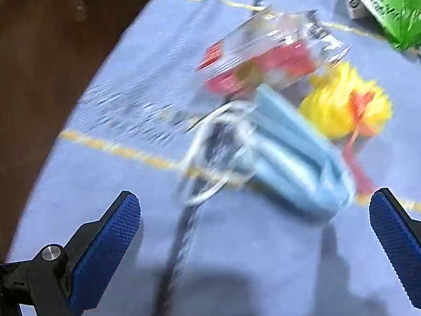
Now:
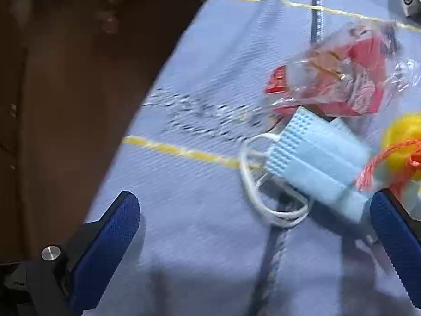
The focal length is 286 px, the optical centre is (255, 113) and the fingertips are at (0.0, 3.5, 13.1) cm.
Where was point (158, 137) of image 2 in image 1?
[90, 132]
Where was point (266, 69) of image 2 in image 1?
[194, 69]
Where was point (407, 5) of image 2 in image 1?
[353, 8]
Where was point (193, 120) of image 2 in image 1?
[122, 117]
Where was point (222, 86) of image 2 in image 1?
[152, 85]
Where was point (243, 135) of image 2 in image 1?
[165, 133]
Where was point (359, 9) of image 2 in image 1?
[302, 10]
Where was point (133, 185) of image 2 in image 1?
[64, 178]
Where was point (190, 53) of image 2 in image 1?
[128, 51]
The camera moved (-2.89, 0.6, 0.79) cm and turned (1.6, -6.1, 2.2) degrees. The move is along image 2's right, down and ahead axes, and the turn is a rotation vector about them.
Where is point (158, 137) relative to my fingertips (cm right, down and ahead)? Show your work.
In image 1: (90, 132)
Lens distortion: too large to triangulate
Depth ~ 15.6 cm
Right of the camera ~ -5.6 cm
Down from the camera ~ 1.4 cm
Offset = (right, down, depth) - fingertips = (-5.6, 1.4, 15.6) - (0.0, 3.5, 13.1) = (-5.6, -2.1, 2.5) cm
If I closed now, would that point be between the fingertips? no
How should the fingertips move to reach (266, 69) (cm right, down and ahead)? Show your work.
In image 1: (194, 69)
Lens distortion: small
Without the rotation = (194, 69) rotated by (-1.6, 6.1, -2.2) degrees = (224, 80)
Disparity in x = 224 - 266 = -42 px
Pixels from centre = 224 - 255 = -31 px
Depth = (focal length * move right - pixels from centre * move ahead) / disparity = (286 * (-2.89) - (-31) * 0.79) / (-42) = (-826.54 - (-24.49)) / (-42) = -802.05 / (-42) = 19.1 cm
Right of the camera = (x - centre x) * depth / focal length = (266 - 255) * 19.1 / 286 = 0.7 cm
Down from the camera = (y - centre y) * depth / focal length = (69 - 113) * 19.1 / 286 = -2.9 cm
Offset = (right, down, depth) - fingertips = (0.7, -2.9, 19.1) - (0.0, 3.5, 13.1) = (0.7, -6.4, 6.0) cm
If I closed now, would that point be between the fingertips? no
